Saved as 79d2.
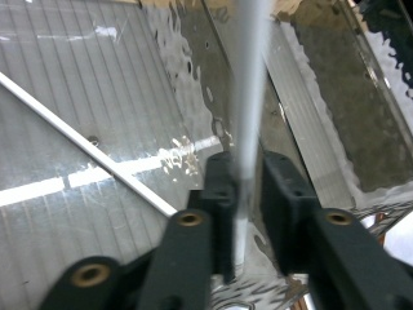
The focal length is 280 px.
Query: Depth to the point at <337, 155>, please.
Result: 325 mm
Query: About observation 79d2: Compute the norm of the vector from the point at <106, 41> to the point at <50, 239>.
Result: 151 mm
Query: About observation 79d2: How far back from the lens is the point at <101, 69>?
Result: 216 mm
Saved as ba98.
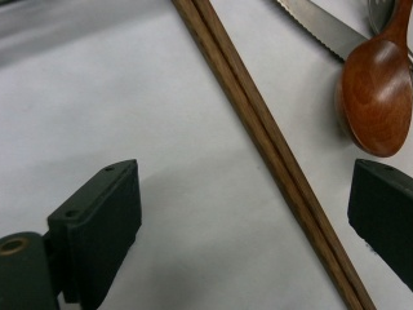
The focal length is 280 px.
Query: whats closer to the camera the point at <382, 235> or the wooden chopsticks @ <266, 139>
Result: the point at <382, 235>
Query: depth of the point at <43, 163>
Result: 111 mm
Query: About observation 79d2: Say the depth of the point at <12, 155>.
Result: 172 mm
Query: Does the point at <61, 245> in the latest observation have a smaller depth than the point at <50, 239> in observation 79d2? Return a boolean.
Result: true
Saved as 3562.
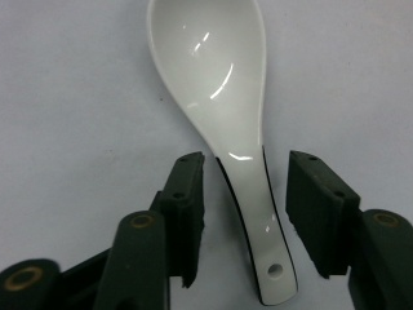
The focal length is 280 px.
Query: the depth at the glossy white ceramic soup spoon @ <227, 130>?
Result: 108 mm
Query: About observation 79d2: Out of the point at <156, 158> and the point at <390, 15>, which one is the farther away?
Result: the point at <390, 15>
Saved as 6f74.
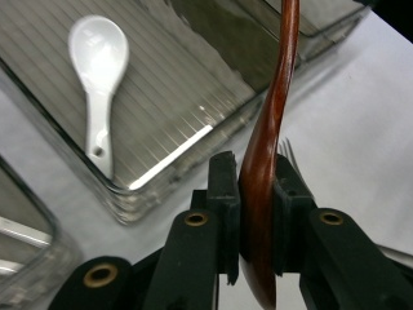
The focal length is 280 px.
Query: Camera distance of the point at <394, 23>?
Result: 403 mm
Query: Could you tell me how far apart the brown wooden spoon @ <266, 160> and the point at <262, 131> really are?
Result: 9 mm
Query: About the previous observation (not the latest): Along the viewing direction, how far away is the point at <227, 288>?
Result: 119 mm
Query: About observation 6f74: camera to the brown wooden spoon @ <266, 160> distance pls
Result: 83 mm
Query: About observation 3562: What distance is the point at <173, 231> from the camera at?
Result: 70 mm
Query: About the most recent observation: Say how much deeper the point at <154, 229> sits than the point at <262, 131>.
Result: 110 mm
